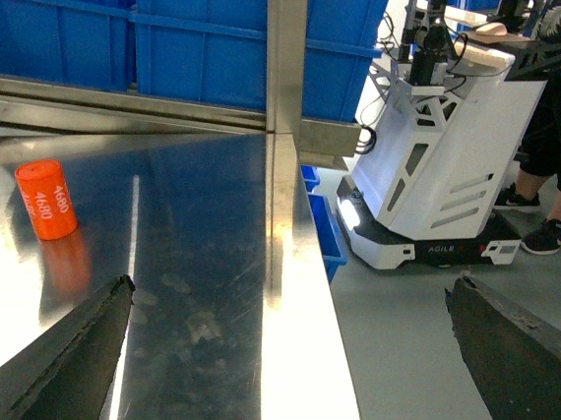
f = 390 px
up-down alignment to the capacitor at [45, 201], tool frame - Down 14.9 cm
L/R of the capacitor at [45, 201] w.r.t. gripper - Left
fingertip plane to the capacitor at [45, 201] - 29.5 cm
